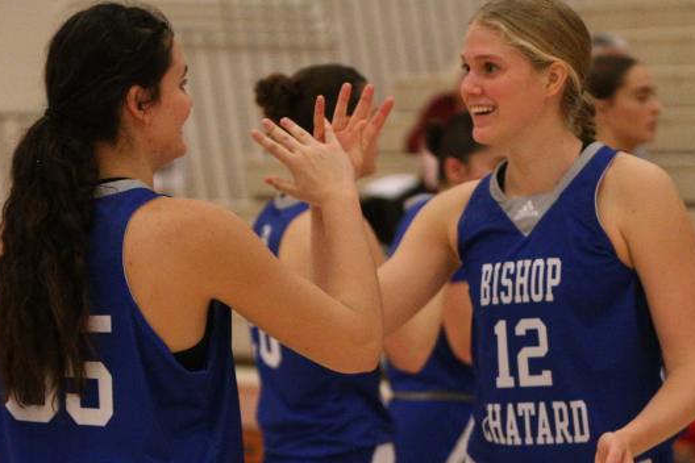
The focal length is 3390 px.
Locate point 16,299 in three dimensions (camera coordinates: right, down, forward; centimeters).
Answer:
(-46, 9, 467)

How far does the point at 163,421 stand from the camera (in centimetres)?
469

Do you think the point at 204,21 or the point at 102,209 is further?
the point at 204,21

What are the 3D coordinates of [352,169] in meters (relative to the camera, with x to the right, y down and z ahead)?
(0.01, -0.10, 5.22)

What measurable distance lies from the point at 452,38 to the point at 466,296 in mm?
20600

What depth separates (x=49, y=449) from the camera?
15.5 feet

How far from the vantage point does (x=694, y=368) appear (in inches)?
208

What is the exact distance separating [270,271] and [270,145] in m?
0.39

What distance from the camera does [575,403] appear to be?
5.46 meters

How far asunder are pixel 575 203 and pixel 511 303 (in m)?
0.19

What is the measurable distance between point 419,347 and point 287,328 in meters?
2.67

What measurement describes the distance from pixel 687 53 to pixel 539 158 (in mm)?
14832

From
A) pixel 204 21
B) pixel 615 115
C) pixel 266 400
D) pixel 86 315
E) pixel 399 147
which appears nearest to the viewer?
pixel 86 315

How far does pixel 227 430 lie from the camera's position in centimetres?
484

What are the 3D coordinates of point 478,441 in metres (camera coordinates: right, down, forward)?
(0.22, 0.35, 5.70)

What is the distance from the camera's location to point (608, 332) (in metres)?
5.45

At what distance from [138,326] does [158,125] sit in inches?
13.8

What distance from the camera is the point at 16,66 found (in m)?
26.0

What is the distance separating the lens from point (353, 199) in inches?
198

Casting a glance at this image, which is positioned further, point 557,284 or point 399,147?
point 399,147

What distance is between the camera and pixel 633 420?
5.34m

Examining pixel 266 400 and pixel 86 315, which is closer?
pixel 86 315

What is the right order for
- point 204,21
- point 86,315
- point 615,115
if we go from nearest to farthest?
point 86,315 < point 615,115 < point 204,21
